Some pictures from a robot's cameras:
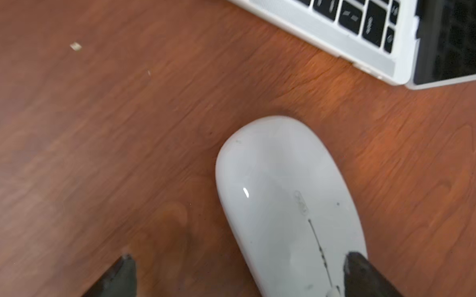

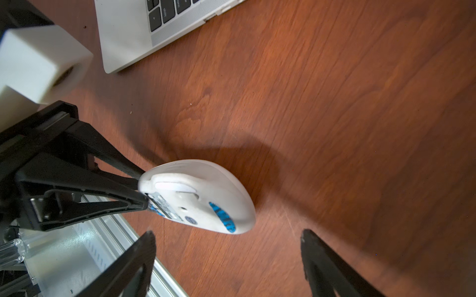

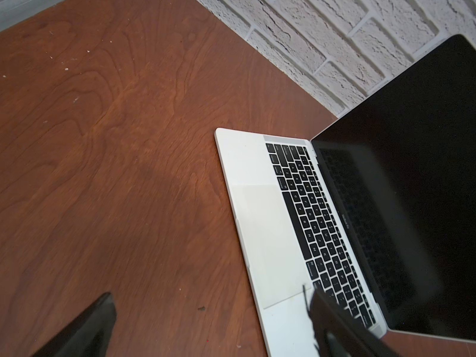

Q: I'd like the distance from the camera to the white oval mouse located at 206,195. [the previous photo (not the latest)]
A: About 11.5 centimeters
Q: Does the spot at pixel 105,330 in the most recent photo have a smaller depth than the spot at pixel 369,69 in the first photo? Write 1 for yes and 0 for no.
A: 1
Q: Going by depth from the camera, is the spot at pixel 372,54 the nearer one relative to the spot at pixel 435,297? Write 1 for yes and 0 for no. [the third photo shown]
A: 0
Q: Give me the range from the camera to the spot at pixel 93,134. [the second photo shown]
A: About 14.4 centimeters
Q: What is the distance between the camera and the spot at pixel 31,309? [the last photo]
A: About 12.2 centimeters
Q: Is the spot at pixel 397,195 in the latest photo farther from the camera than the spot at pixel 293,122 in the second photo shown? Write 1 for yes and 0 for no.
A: 1
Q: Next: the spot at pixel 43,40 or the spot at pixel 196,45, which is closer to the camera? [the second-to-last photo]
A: The spot at pixel 43,40
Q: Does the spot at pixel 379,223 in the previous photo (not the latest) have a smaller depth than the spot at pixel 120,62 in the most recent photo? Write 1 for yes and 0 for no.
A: 1
